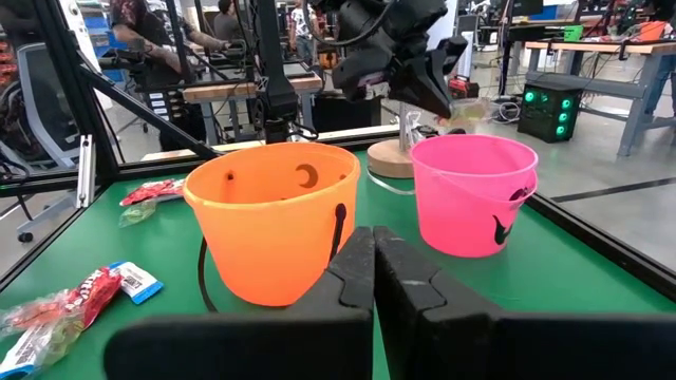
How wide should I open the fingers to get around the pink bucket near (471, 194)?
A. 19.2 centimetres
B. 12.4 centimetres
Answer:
B. 12.4 centimetres
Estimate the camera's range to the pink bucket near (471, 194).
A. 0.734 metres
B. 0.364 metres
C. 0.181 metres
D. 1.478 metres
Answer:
B. 0.364 metres
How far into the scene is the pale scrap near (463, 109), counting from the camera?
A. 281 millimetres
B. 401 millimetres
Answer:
B. 401 millimetres
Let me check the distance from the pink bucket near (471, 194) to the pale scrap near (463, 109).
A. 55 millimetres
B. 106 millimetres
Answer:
B. 106 millimetres
